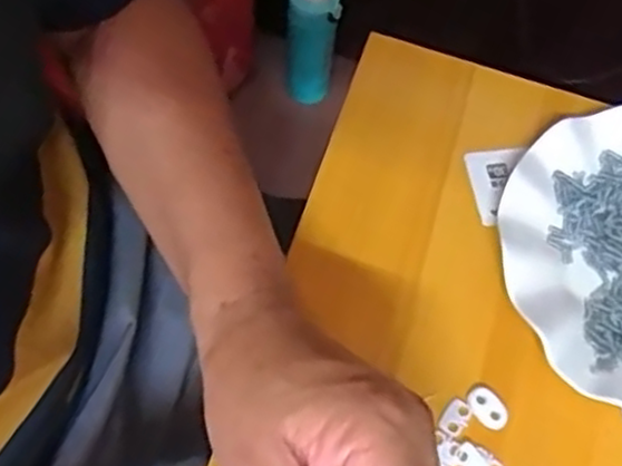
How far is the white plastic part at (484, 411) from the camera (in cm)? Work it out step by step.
Edges: (471, 389), (504, 427)
Real span ≈ 2.6 cm
Span in the image = √((504 − 471)² + (427 − 389)²) = 50 px
Focal length ≈ 760 px
Depth = focal length × real span ÷ span in the image = 760 × 2.6 ÷ 50 = 39.5 cm
